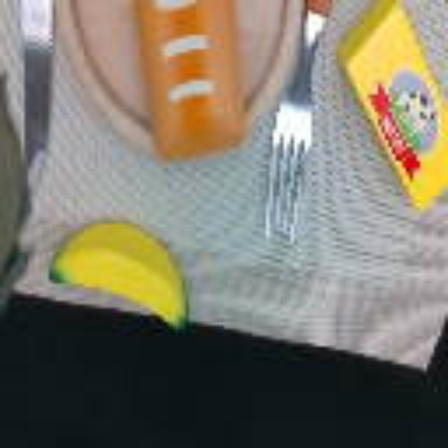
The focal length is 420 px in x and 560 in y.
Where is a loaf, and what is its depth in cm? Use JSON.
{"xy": [183, 68], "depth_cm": 20.1}
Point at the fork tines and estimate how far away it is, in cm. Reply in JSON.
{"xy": [285, 180], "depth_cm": 25.7}
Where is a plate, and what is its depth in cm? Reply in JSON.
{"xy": [110, 103], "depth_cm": 23.5}
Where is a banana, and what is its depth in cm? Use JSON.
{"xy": [124, 271], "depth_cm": 25.6}
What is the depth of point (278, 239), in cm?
26.9
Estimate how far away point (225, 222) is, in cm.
26.5
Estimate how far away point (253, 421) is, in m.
0.32
